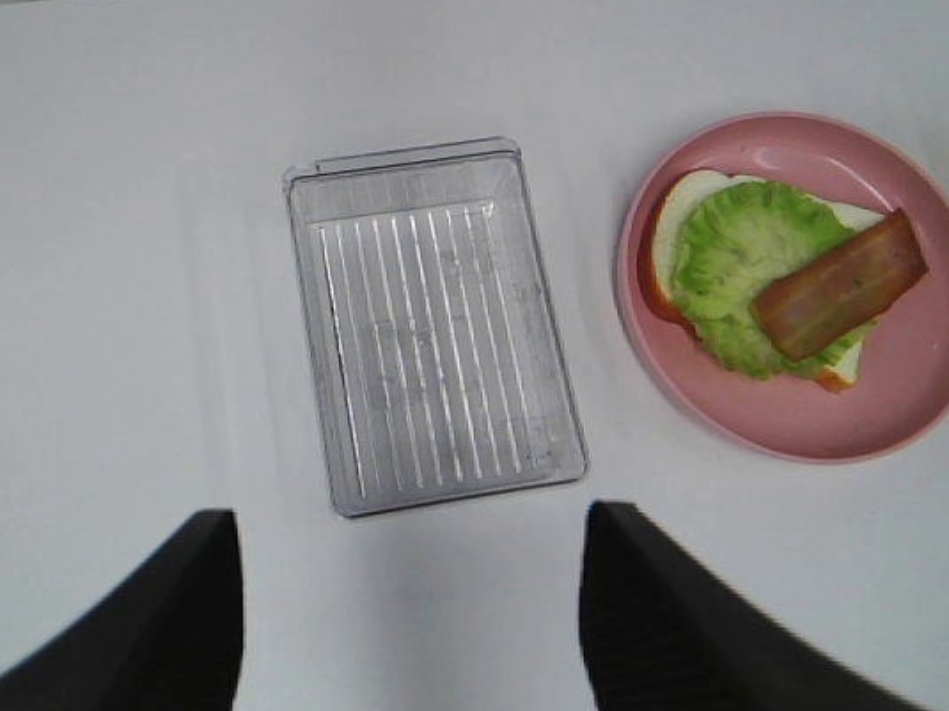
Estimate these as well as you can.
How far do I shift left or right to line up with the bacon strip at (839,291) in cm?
right by 24.4 cm
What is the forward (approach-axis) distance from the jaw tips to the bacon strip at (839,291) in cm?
36.0 cm
